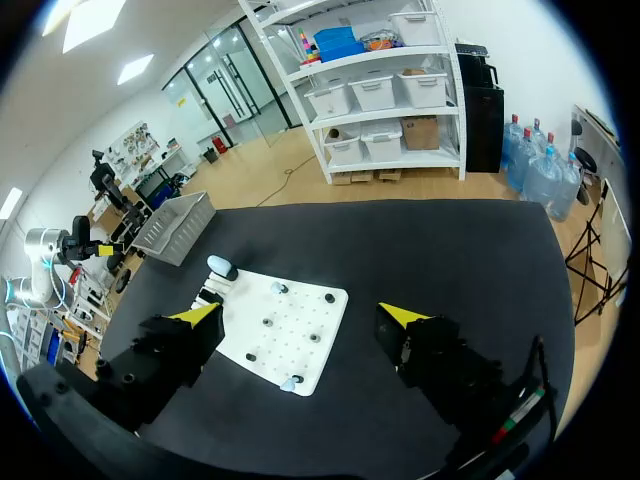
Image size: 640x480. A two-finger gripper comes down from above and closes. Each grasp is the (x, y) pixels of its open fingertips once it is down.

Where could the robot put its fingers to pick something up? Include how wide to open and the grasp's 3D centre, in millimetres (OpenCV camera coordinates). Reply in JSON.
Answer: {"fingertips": [[280, 375], [306, 392]], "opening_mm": 43, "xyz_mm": [-18, 190, 217]}

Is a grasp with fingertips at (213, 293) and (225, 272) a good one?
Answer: No

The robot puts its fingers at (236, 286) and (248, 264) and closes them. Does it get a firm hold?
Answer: No

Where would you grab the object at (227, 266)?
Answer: [[218, 280], [230, 260]]

